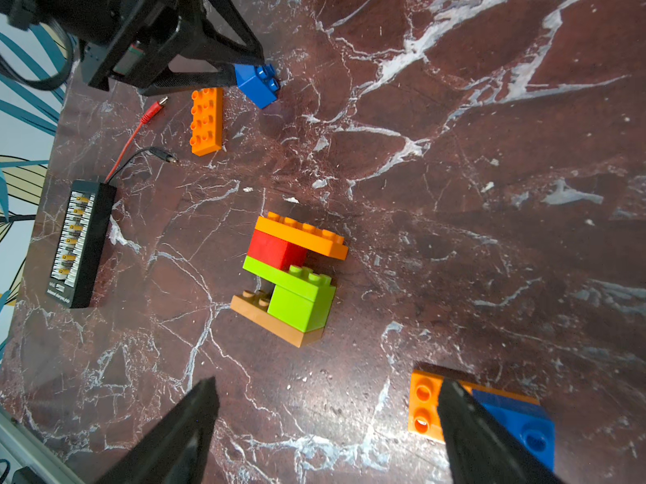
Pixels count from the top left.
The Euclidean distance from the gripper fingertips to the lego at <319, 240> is 9.7 cm.
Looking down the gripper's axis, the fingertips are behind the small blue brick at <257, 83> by 19.8 cm.
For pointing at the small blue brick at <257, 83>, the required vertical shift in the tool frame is up.
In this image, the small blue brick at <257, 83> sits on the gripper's left.
